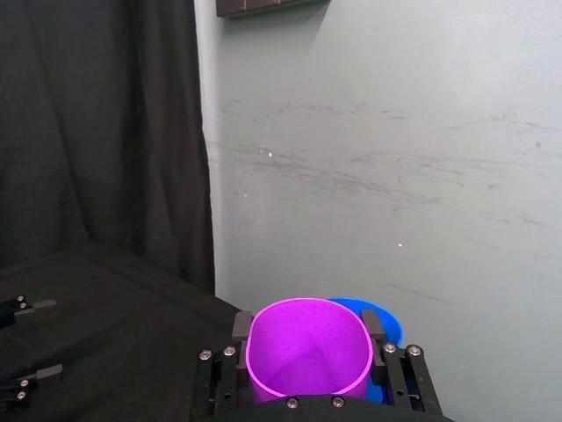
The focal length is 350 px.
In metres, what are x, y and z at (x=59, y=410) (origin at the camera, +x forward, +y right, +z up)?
(0.372, -0.240, -0.215)

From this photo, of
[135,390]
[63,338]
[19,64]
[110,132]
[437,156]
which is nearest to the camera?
[135,390]

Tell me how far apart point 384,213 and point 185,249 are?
536mm

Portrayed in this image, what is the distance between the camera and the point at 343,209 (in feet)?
2.370

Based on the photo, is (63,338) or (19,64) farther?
(19,64)

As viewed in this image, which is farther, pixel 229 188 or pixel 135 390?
pixel 229 188

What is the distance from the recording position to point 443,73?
541 millimetres

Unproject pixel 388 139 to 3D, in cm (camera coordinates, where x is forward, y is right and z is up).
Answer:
(62.3, 19.6, 13.0)

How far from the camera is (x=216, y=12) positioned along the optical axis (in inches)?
30.91

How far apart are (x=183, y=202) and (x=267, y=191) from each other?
22.7 cm

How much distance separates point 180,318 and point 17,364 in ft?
0.673

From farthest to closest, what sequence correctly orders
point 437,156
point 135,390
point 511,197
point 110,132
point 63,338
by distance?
point 110,132, point 437,156, point 511,197, point 63,338, point 135,390

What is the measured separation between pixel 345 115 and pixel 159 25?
458mm

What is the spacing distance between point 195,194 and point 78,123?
1.002ft

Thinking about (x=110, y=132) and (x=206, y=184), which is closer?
(x=110, y=132)

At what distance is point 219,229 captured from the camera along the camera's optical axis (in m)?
0.998

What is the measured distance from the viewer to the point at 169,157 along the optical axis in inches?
33.52

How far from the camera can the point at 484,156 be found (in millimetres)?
536

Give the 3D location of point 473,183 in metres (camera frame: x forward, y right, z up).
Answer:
(0.555, 0.313, 0.046)

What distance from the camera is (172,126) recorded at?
0.829 metres

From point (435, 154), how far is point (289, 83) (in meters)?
0.330

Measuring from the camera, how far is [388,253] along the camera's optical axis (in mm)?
685

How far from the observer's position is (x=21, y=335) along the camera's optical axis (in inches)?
19.24
